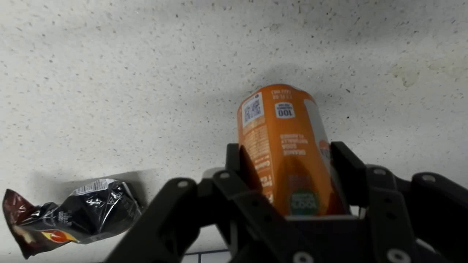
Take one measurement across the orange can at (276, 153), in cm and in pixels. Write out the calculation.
Physical size ~ 4.6 cm
Endpoints: (247, 159), (328, 145)
Apparent size = sqrt((328 - 247)**2 + (159 - 145)**2) = 82 px
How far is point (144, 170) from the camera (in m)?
0.325
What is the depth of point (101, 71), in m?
0.238
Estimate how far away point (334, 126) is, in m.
0.292
